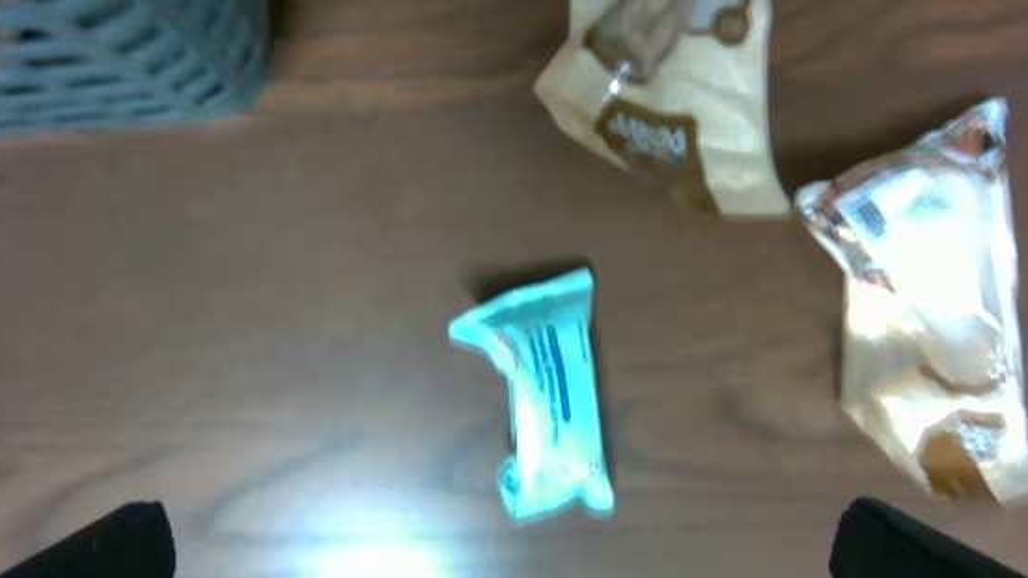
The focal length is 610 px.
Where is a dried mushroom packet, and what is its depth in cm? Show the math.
Position in the image: (909, 217)
Opposite edges: (901, 151), (952, 498)
Apparent span = sqrt((952 - 901)^2 + (498 - 151)^2) = 351 px
True span ≈ 18.5 cm
Distance = focal length * true span / apparent span = 610 * 18.5 / 351 = 32.2 cm
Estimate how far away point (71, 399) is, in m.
0.343
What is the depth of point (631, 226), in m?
0.353
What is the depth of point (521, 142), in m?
0.350
